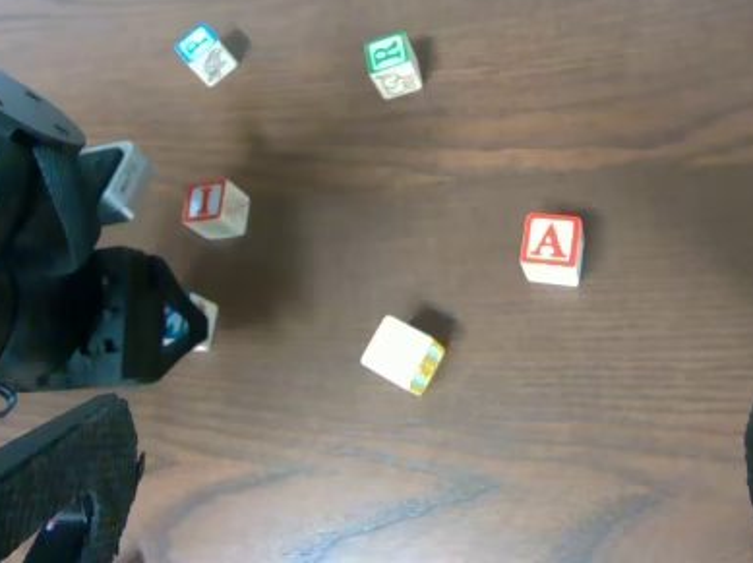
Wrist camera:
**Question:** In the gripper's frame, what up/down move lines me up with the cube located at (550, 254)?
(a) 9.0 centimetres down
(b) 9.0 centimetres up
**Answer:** a

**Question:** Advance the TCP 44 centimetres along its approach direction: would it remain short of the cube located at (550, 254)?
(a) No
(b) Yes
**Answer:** a

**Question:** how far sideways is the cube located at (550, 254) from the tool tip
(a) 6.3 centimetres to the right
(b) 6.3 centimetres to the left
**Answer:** a

